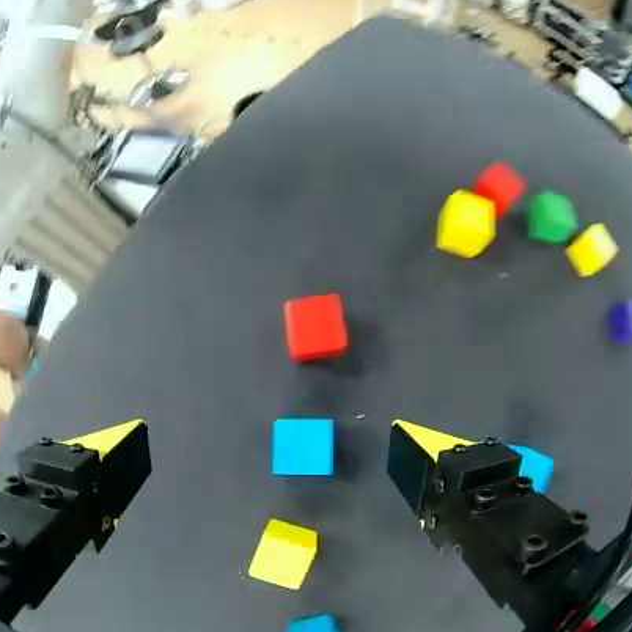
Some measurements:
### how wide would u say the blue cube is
approximately 1.2 inches

